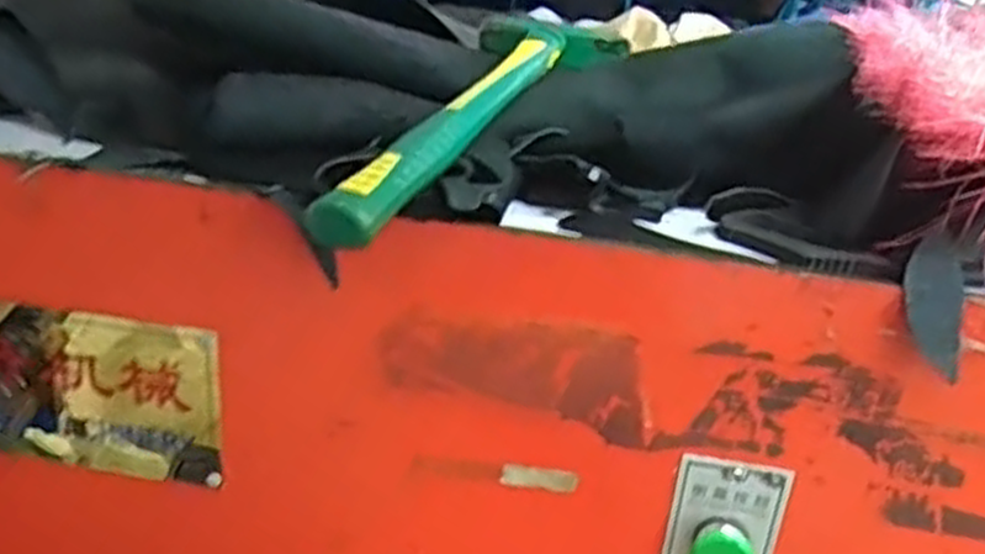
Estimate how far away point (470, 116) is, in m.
0.518
